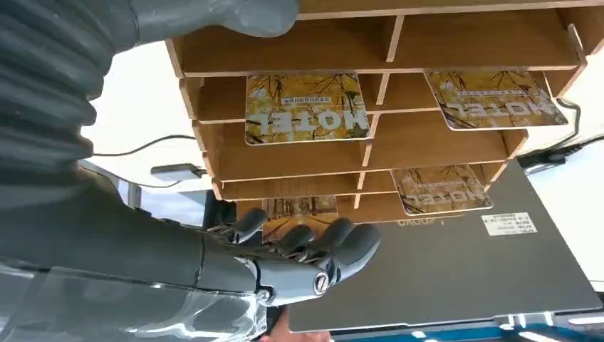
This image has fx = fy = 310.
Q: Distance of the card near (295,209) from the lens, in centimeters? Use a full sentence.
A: The estimated depth of the card near (295,209) from the camera is 22.5 cm.
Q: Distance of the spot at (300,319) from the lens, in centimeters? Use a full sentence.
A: The estimated depth of the spot at (300,319) from the camera is 33.7 cm.
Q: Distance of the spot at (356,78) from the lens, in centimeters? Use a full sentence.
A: The estimated depth of the spot at (356,78) from the camera is 14.9 cm.
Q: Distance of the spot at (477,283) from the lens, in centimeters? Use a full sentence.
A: The estimated depth of the spot at (477,283) from the camera is 36.0 cm.
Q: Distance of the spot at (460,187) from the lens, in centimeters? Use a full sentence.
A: The estimated depth of the spot at (460,187) from the camera is 19.5 cm.
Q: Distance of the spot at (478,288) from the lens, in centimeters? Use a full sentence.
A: The estimated depth of the spot at (478,288) from the camera is 35.7 cm.
